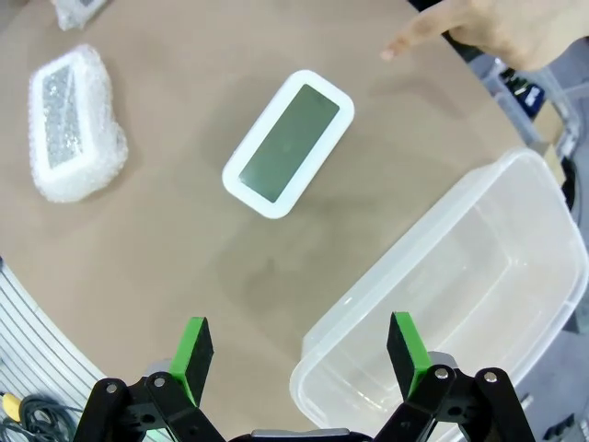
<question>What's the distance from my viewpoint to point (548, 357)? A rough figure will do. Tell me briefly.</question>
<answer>I'd estimate 1484 millimetres.</answer>
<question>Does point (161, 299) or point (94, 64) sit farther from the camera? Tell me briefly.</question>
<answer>I'd go with point (161, 299).</answer>
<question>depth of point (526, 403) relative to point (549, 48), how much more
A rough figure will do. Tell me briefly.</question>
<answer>The gap is 1316 millimetres.</answer>
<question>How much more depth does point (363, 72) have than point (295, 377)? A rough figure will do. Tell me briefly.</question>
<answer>Point (363, 72) sits 73 millimetres further back.</answer>
